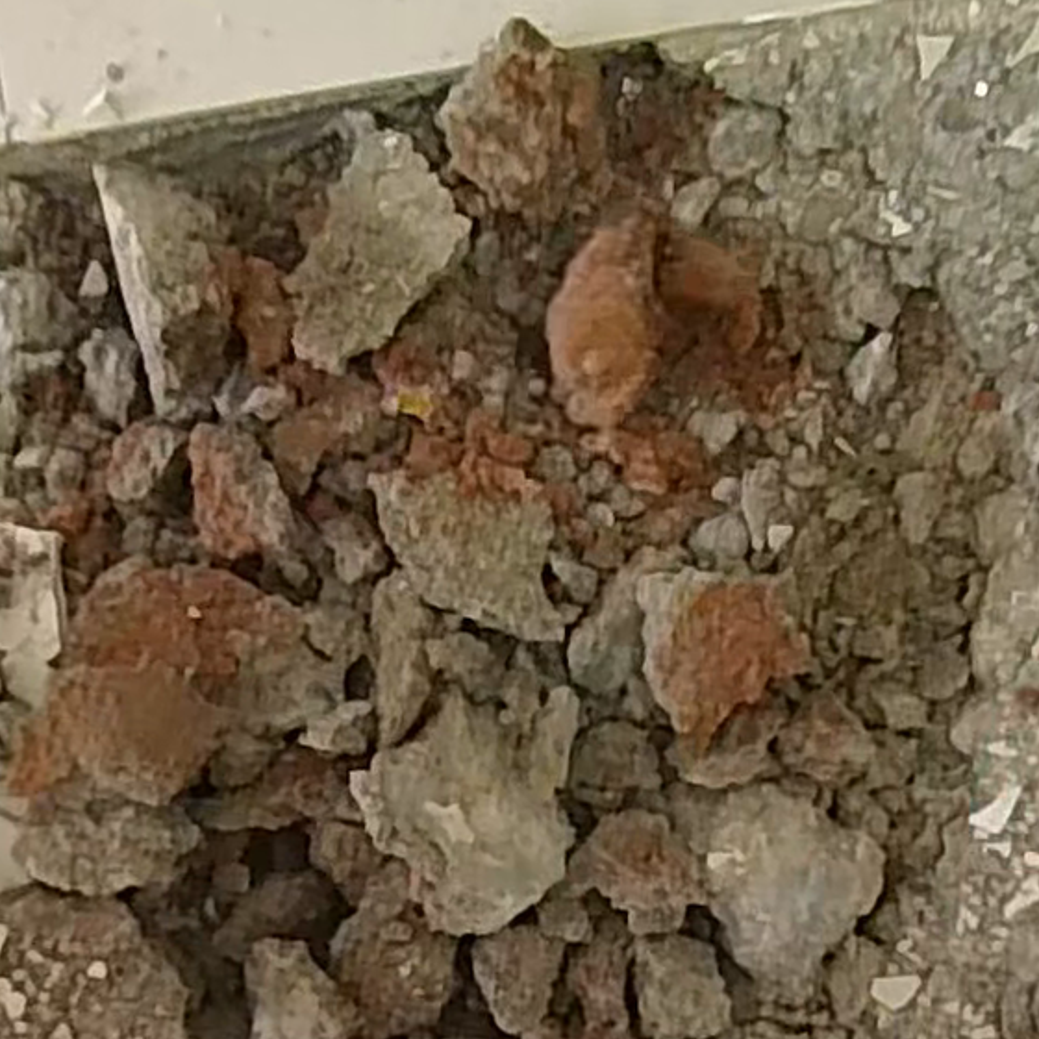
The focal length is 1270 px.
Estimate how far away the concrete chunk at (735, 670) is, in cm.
54.1
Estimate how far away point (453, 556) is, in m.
0.530
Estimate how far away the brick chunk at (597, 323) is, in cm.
54.6
